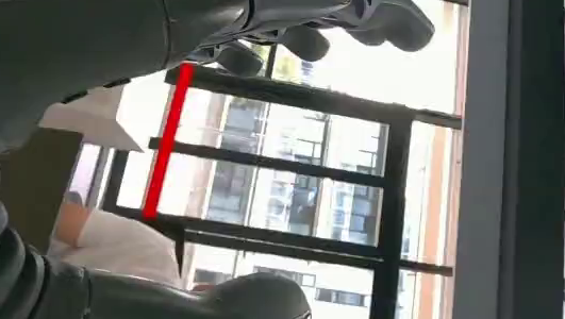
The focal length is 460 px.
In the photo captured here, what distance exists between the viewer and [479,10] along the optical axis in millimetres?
2778

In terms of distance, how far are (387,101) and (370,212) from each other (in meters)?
0.717

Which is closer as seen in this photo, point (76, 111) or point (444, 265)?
point (76, 111)

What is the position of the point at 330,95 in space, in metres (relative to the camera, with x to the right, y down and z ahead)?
(0.306, -0.404, 2.847)

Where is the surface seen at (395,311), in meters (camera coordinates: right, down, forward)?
(0.672, 0.899, 2.663)

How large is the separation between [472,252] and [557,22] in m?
1.512

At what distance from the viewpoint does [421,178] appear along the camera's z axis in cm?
283.3

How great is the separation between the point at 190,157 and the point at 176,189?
0.674 feet

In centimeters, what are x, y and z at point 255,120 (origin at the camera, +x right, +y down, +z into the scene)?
(-15.5, -23.8, 280.7)

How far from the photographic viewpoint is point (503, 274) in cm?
246.5

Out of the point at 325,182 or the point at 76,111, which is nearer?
the point at 76,111

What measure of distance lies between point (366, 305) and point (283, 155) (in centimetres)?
101.5

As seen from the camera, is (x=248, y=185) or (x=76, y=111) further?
(x=248, y=185)

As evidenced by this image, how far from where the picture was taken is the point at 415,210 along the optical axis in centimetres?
279.1

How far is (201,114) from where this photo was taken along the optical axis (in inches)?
110.28

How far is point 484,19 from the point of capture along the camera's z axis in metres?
2.766

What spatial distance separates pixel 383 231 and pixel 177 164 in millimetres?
1298

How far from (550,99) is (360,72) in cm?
115.2

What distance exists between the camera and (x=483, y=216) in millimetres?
2560

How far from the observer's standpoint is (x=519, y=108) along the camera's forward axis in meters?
2.574

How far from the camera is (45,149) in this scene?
0.484 m
